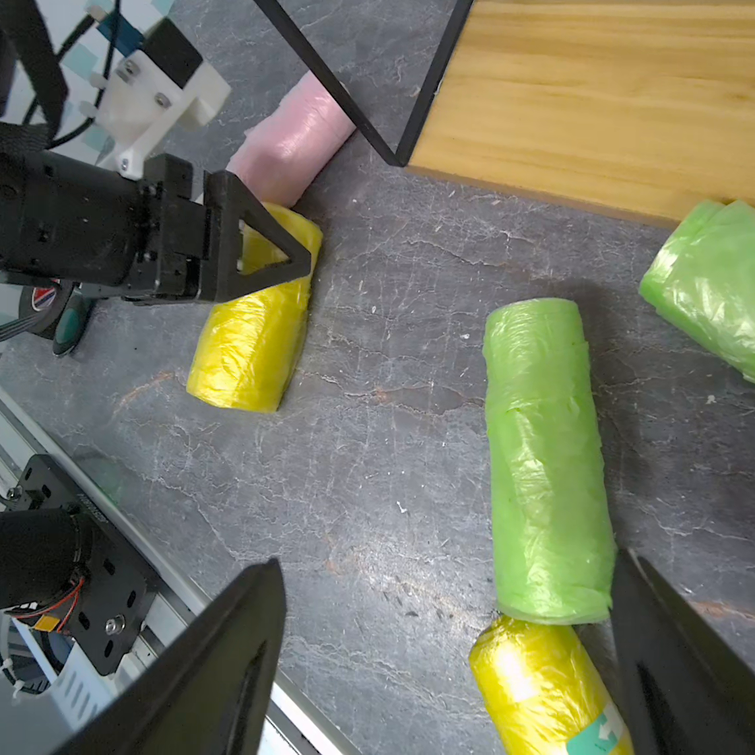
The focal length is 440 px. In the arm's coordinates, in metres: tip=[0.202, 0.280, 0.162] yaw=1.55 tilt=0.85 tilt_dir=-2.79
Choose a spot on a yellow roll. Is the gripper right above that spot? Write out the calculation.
Yellow roll: pixel (549, 703)
Where the gripper would land: (538, 551)
Gap right in the image: about 0.000 m
Gap up in the image: about -0.053 m
Image right, in the arm's axes = (cos(yaw), sin(yaw)) = (cos(1.55), sin(1.55)) = (0.021, 1.000)
Image up, in the arm's axes = (-sin(yaw), cos(yaw)) = (-1.000, 0.021)
Move = gap right * image right + gap up * image up = 0.000 * (0.021, 1.000) + (-0.053) * (-1.000, 0.021) = (0.053, -0.001) m
Goal = tip + move = (0.202, 0.280) + (0.053, -0.001) = (0.255, 0.279) m
Length of the move = sqrt(0.053^2 + (-0.001)^2) = 0.053 m
Lined up (within 0.02 m)? 0.053 >= 0.02, so no
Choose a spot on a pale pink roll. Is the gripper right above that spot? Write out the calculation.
Pale pink roll: pixel (298, 137)
Where the gripper would land: (538, 551)
Gap right in the image: about -0.156 m
Gap up in the image: about 0.251 m
Image right, in the arm's axes = (cos(yaw), sin(yaw)) = (cos(1.55), sin(1.55)) = (0.021, 1.000)
Image up, in the arm's axes = (-sin(yaw), cos(yaw)) = (-1.000, 0.021)
Move = gap right * image right + gap up * image up = -0.156 * (0.021, 1.000) + 0.251 * (-1.000, 0.021) = (-0.254, -0.151) m
Goal = tip + move = (0.202, 0.280) + (-0.254, -0.151) = (-0.052, 0.129) m
Length of the move = sqrt((-0.254)^2 + (-0.151)^2) = 0.295 m
Lined up (within 0.02 m)? 0.295 >= 0.02, so no
